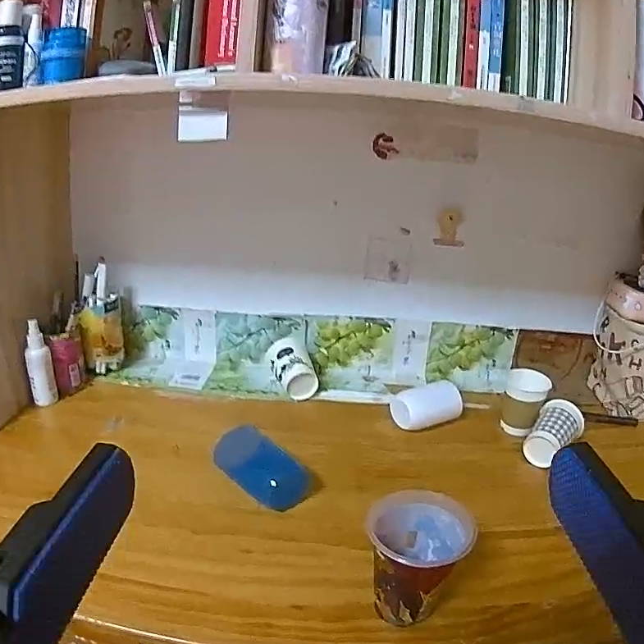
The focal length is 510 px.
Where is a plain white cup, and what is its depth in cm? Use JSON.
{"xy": [414, 408], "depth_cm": 69.1}
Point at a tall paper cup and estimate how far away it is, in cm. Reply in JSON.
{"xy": [423, 535], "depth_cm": 42.1}
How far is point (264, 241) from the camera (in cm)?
80.6
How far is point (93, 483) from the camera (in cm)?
8.9
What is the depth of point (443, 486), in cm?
59.1
